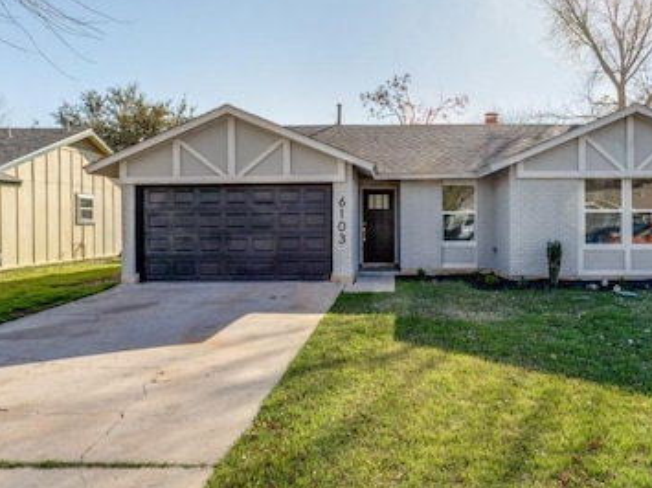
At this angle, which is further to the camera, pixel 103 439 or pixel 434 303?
pixel 434 303

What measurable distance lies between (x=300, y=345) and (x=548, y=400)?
3318 mm

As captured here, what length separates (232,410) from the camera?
4794mm

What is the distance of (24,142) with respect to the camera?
18620mm

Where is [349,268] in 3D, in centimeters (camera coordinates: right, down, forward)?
(62, 55, 1204)

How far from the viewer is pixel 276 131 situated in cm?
1203

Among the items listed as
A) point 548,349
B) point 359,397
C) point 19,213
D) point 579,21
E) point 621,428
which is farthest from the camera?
point 579,21

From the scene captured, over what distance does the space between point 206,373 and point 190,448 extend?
6.29 feet

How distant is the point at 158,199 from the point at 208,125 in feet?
6.96

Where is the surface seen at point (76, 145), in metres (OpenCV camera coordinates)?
(-8.71, -3.57, 20.08)

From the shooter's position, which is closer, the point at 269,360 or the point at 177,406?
the point at 177,406

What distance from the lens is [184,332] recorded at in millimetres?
7886

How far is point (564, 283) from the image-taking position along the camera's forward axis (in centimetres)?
1103

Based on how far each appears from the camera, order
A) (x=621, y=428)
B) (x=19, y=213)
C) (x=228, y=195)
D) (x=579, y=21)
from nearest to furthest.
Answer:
(x=621, y=428) < (x=228, y=195) < (x=19, y=213) < (x=579, y=21)

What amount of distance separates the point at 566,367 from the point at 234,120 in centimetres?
936

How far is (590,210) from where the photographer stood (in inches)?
435

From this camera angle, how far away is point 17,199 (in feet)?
57.0

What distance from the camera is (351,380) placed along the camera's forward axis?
5289mm

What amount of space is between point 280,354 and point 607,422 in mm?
3784

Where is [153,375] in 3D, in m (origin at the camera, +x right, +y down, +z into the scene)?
(-1.76, 1.37, 5.94)

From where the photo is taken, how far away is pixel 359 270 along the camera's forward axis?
45.6 feet

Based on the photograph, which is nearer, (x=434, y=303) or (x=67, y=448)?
(x=67, y=448)

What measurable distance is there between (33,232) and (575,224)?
16214 mm
